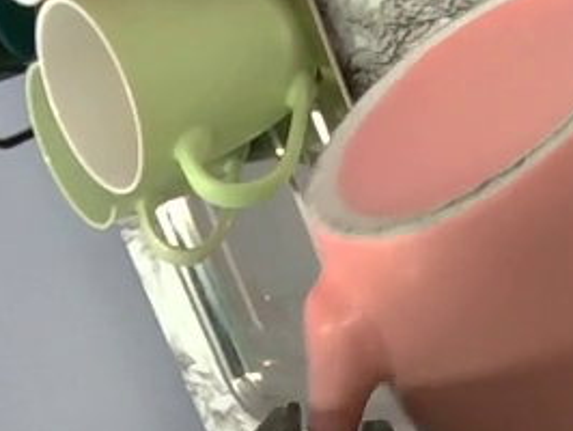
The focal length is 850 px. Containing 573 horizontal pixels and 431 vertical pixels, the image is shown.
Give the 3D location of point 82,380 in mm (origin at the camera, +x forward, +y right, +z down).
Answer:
(719, -171, 140)

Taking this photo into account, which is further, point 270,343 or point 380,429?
point 270,343

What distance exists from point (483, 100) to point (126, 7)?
242 mm

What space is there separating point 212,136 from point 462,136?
0.806 feet

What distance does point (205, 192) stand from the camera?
13.46 inches

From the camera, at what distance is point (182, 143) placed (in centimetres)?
34.8

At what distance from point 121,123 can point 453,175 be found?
302 millimetres

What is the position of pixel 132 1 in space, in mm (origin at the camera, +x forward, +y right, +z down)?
(343, -58, -81)

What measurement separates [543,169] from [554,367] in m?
0.024

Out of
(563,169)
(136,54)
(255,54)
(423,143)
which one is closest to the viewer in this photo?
(563,169)

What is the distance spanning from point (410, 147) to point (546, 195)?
1.22 inches

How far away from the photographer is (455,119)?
0.124 metres

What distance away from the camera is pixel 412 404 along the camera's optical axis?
4.53 inches

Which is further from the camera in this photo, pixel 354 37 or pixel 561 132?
pixel 354 37

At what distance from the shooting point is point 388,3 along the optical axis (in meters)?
0.350

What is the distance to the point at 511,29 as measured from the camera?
0.425 ft

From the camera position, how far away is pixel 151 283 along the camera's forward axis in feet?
2.249

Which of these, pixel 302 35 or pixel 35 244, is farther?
pixel 35 244

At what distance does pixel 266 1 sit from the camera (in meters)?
0.375

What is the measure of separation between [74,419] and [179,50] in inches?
18.03

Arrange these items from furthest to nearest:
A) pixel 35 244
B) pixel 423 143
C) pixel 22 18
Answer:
pixel 35 244 → pixel 22 18 → pixel 423 143

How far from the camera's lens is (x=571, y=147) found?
97mm

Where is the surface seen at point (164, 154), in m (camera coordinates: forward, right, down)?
(0.349, -0.048, -0.024)
